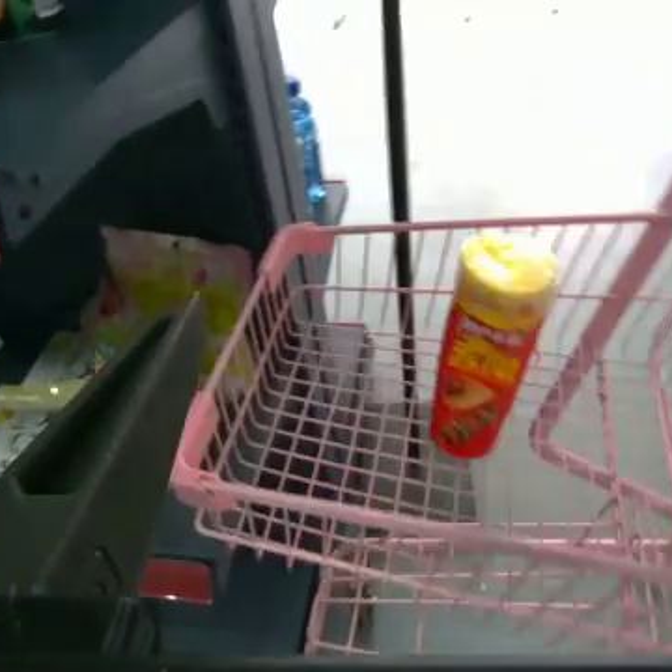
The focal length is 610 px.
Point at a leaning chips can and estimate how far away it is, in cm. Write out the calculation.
Position in the image: (478, 366)
Opposite edges: (445, 338), (533, 355)
Apparent span = √((533 − 445)² + (355 − 338)²) = 90 px
Physical span ≈ 6.6 cm
Distance = focal length × physical span ÷ apparent span = 610 × 6.6 ÷ 90 = 44.7 cm
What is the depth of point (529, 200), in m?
1.95
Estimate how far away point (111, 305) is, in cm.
56.9
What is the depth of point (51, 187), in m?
0.31
